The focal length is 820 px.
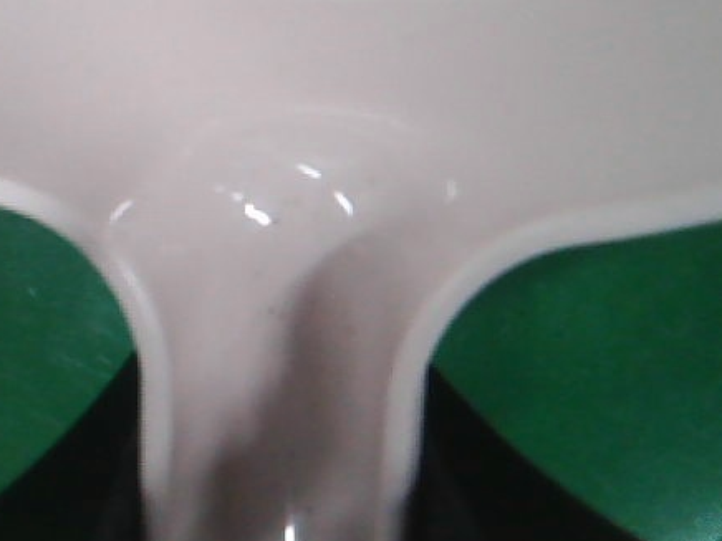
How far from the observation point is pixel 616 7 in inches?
4.62

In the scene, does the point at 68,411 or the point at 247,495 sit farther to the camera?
the point at 68,411

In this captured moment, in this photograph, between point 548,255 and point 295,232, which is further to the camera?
point 548,255

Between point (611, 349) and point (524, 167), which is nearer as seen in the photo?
point (524, 167)

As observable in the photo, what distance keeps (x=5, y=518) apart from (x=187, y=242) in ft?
0.148

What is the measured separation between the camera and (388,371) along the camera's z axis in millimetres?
106

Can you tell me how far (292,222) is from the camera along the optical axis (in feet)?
0.363

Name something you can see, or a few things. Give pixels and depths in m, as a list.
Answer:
- dustpan (295, 73): 0.121 m

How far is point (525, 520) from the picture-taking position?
0.080 m

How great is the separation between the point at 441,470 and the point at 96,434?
0.038 meters

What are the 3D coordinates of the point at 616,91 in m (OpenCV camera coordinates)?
(0.035, -0.025, 0.116)

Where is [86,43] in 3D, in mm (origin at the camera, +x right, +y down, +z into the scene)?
(-41, -34, 117)

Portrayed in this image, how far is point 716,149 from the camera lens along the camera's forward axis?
0.401 feet

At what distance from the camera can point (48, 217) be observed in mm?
114

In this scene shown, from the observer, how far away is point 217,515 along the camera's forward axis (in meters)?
0.098

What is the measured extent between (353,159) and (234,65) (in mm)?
25

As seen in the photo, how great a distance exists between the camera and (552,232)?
5.12 inches
